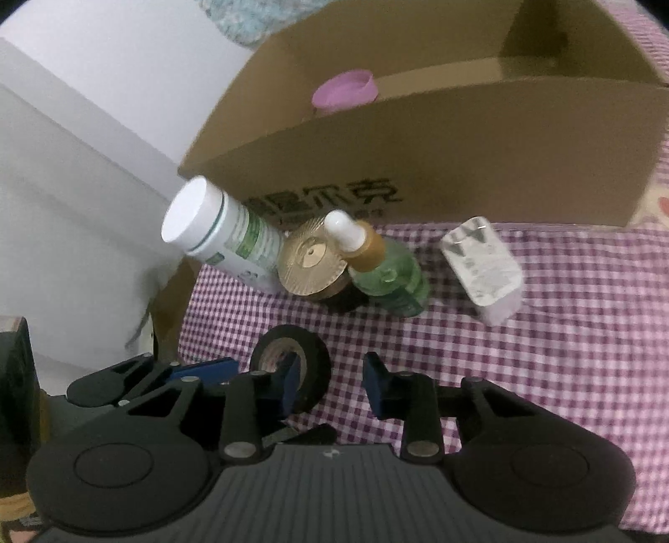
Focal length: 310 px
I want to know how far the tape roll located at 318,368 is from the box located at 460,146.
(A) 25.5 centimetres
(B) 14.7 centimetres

B

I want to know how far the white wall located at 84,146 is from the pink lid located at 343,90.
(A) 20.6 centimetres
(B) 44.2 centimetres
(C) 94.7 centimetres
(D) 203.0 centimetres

C

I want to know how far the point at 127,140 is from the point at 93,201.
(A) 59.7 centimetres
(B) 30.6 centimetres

B

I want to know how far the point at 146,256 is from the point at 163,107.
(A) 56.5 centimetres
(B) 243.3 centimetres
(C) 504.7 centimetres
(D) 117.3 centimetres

A

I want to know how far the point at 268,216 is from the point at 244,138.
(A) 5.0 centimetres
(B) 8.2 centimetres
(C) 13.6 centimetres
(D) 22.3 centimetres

B

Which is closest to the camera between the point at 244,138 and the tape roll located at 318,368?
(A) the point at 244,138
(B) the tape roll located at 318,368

B

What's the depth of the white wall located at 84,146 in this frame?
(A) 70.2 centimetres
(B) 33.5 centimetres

A

